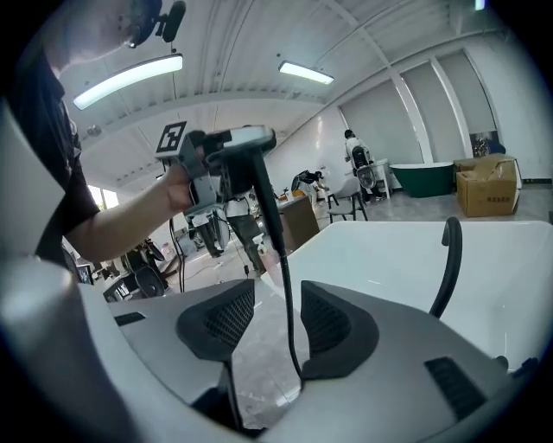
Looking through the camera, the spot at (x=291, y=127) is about 4.024 m away.
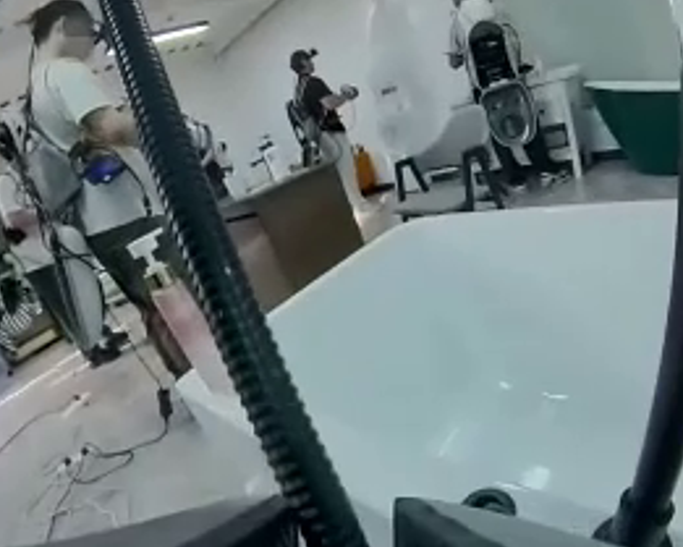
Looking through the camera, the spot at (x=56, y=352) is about 3.613 m away.
